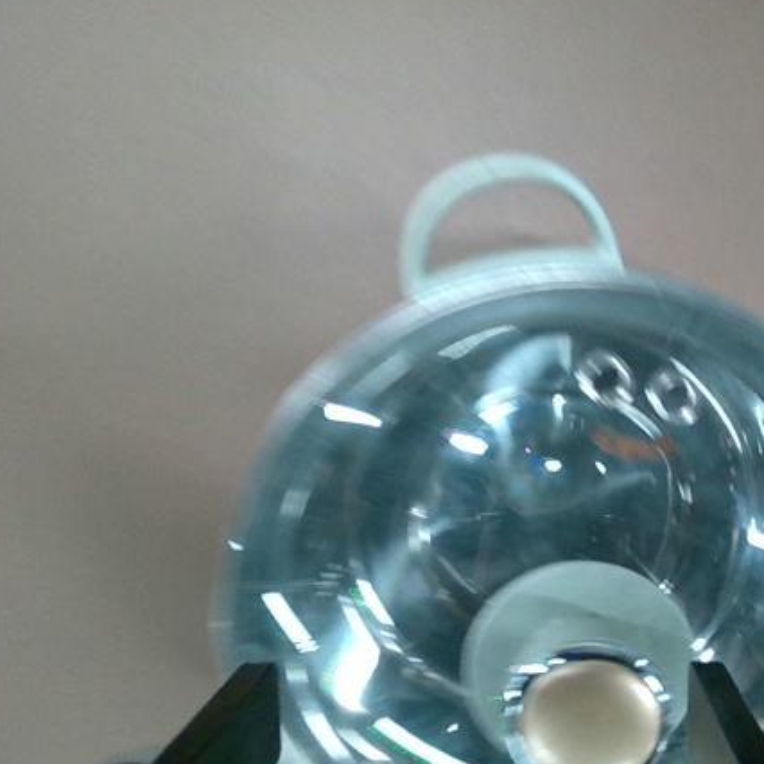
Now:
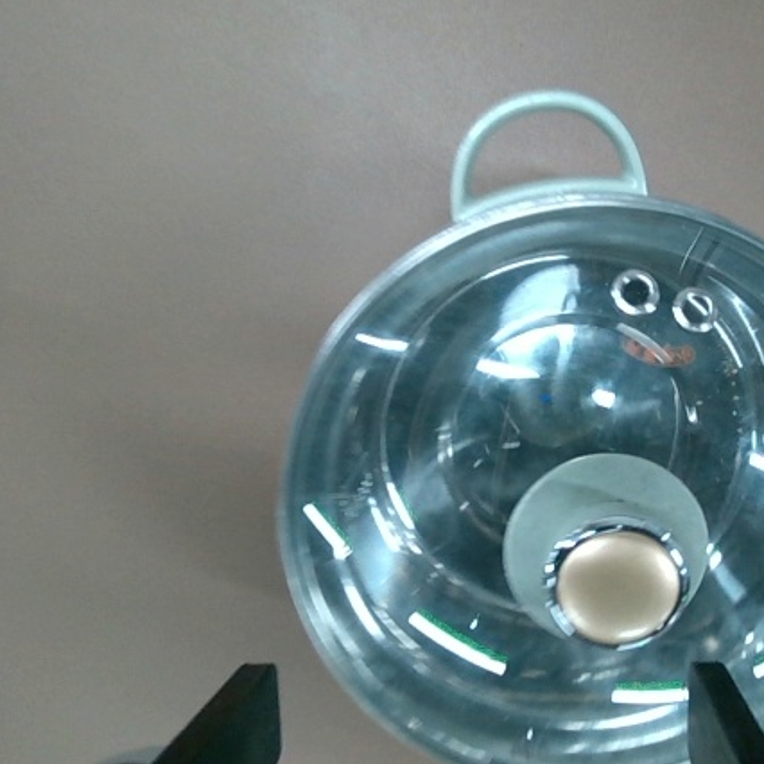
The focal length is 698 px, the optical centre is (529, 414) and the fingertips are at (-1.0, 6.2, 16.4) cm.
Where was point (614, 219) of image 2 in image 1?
[585, 299]
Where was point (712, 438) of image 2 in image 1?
[708, 515]
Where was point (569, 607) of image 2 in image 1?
[536, 744]
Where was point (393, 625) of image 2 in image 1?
[357, 736]
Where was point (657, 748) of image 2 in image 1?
out of view
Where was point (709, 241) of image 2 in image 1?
[690, 316]
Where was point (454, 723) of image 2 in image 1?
out of view
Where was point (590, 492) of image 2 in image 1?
[562, 605]
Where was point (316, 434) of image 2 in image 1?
[274, 516]
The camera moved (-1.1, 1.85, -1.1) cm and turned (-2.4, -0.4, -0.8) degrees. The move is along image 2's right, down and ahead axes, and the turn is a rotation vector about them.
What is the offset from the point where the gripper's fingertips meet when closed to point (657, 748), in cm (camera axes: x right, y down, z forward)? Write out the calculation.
Same point in image 1: out of view, so can't triangulate
Depth ≈ 29.6 cm
Right of the camera ≈ 5.5 cm
Down from the camera ≈ 14.3 cm
From the fingertips = (right, down, depth) − fingertips = (5.5, 14.3, 29.6) − (-1.0, 6.2, 16.4) = (6.5, 8.1, 13.2) cm
If I closed now, would that point be between the fingertips? no
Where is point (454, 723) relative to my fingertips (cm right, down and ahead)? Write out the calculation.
Same point in image 1: out of view, so can't triangulate
Depth ≈ 30.1 cm
Right of the camera = (x − centre x) × depth ÷ focal length = (454 − 529) × 30.1 ÷ 698 = -3.2 cm
Down from the camera = (y − centre y) × depth ÷ focal length = (723 − 414) × 30.1 ÷ 698 = 13.3 cm
From the fingertips = (right, down, depth) − fingertips = (-3.2, 13.3, 30.1) − (-1.0, 6.2, 16.4) = (-2.2, 7.1, 13.7) cm
If I closed now, would that point be between the fingertips? no
